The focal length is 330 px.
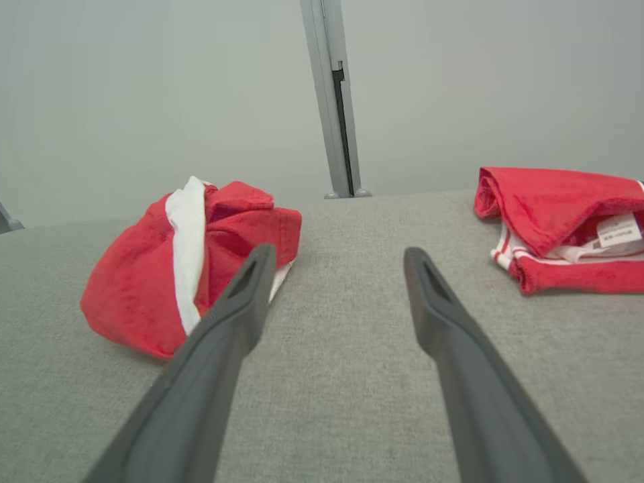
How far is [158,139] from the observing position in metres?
0.743

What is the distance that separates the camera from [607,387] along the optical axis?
16.5cm

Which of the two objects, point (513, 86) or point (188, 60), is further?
point (188, 60)

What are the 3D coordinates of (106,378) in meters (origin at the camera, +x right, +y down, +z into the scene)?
(-0.150, 0.095, 0.233)

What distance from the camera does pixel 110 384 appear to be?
0.228 meters

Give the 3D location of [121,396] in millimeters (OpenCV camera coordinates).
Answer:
(-131, 101, 219)

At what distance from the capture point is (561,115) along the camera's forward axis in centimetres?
55.5

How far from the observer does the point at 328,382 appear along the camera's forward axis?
0.655ft

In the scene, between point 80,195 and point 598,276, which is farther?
point 80,195

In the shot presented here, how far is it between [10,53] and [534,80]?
3.480 feet

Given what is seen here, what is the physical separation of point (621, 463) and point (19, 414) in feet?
1.162

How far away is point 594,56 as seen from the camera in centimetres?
49.7

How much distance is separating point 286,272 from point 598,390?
0.229 metres

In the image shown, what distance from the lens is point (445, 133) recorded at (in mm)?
618

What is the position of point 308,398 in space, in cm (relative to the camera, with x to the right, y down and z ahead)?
(-0.8, 9.2, 19.4)

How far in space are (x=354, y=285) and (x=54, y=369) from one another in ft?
0.770

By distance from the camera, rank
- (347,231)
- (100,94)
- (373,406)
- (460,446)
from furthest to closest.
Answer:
(100,94) > (347,231) > (373,406) > (460,446)

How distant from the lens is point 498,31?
0.509 m

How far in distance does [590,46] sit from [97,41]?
90.5 centimetres

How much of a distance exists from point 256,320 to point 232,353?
1.3cm

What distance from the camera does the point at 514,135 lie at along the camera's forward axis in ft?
1.943

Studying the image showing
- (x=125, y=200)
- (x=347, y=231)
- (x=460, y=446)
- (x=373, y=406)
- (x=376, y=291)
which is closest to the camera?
(x=460, y=446)

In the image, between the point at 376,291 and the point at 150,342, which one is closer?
the point at 150,342
